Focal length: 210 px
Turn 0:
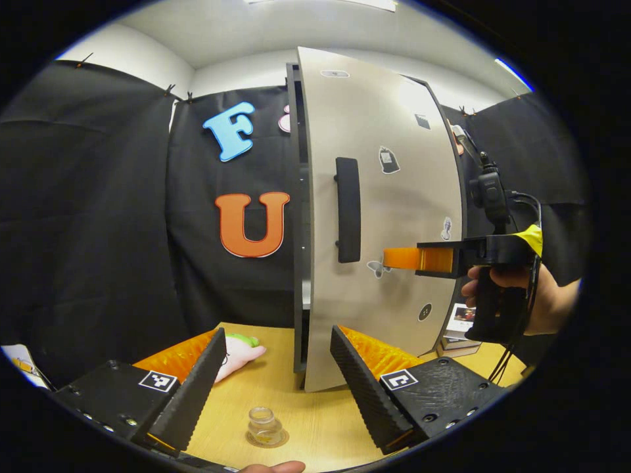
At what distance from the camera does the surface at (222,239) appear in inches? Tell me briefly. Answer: 32.6 inches, roughly.
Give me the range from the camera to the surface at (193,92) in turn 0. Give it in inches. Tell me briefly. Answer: 31.2 inches or so.
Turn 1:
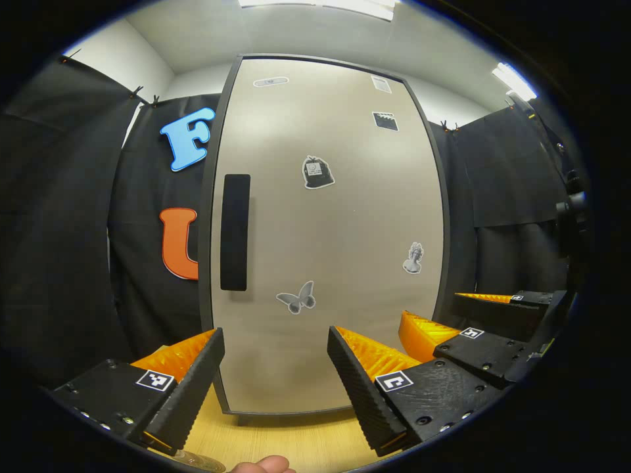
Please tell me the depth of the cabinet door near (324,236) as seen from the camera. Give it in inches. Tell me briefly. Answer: Estimated at 10.1 inches.
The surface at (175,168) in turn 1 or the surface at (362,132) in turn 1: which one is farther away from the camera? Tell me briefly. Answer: the surface at (175,168) in turn 1
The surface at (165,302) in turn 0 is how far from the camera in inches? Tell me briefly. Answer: It's roughly 27.6 inches from the lens.
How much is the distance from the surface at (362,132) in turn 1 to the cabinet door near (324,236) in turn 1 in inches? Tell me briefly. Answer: roughly 7.3 inches
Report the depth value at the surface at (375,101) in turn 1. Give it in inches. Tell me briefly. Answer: 11.2 inches or so.
